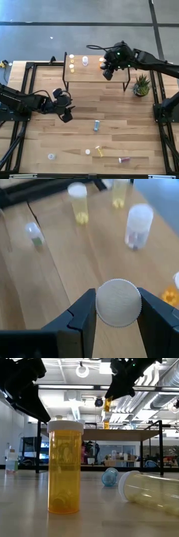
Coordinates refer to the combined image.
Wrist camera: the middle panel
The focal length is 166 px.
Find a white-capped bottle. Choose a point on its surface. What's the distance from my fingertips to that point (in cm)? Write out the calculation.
Where the fingertips would meet: at (117, 294), depth ≈ 10.9 cm
White-capped bottle: at (119, 302), depth ≈ 8.9 cm
Forward = object depth − fingertip depth = 8.9 − 10.9 = -2.0 cm
Right of the fingertips ≈ -0.1 cm
Down from the fingertips ≈ 0.1 cm
Straight-line distance = √(forward² + right² + down²) = √((-2.0)² + (-0.1)² + 0.1²) = 2.0 cm
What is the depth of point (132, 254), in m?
0.259
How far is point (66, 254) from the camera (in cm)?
25.9
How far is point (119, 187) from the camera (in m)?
0.262
